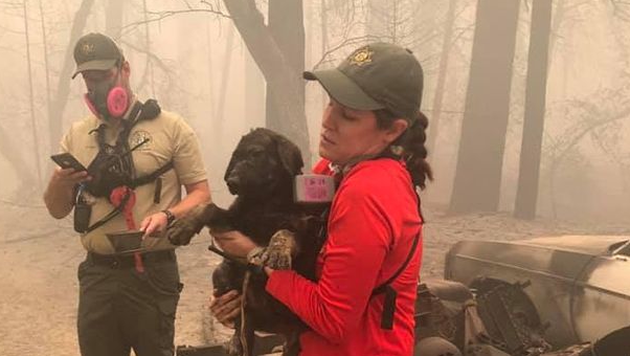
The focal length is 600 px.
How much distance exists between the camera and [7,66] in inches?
1506

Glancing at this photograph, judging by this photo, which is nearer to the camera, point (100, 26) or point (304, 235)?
point (304, 235)

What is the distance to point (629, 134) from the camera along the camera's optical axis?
108 ft

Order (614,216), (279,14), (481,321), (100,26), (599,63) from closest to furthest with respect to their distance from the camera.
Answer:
1. (481,321)
2. (279,14)
3. (614,216)
4. (100,26)
5. (599,63)

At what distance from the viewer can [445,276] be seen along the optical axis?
18.6 ft

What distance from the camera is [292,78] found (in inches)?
420

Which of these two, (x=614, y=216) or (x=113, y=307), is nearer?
(x=113, y=307)

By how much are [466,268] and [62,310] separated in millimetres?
5389

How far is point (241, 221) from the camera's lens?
2495 millimetres

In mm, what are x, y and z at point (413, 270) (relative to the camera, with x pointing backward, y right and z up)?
(-1980, 324, -303)

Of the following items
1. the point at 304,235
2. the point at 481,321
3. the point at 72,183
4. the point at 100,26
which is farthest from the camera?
the point at 100,26

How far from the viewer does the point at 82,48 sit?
3.47 metres

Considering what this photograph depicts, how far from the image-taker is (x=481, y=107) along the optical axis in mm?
14315

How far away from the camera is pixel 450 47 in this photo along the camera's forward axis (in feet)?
80.2

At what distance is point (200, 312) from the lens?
24.5ft

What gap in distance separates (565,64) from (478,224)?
90.9 feet

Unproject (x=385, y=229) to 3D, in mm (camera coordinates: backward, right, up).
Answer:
(-1788, 209, -153)

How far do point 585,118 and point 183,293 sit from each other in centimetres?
1564

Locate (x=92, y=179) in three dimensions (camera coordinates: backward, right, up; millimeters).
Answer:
(-3445, -1271, -9)

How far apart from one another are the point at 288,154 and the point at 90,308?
5.33 feet

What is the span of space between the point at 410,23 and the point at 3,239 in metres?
15.4

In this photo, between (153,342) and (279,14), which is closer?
(153,342)

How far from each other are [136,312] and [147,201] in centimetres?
63
